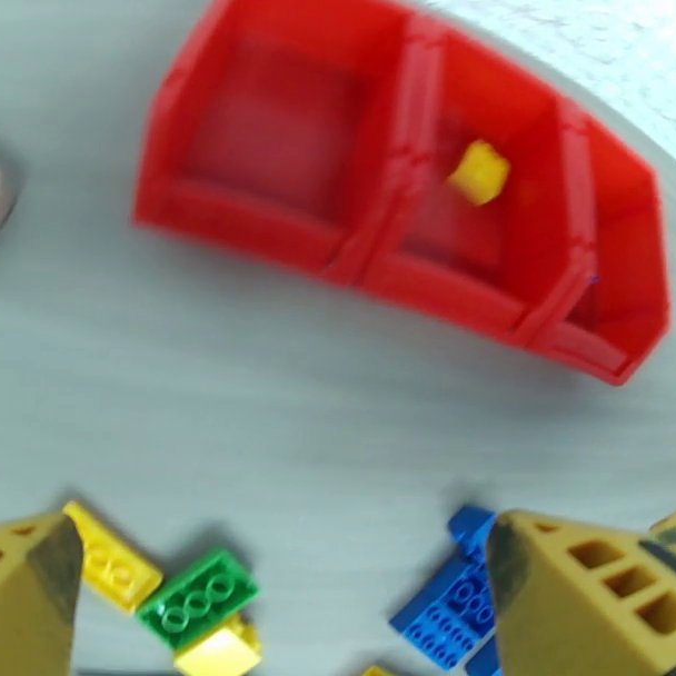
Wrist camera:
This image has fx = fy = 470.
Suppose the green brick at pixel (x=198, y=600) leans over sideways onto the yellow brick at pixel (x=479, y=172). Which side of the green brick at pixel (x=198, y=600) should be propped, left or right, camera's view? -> right
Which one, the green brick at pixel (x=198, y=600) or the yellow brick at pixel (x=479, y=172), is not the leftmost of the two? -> the yellow brick
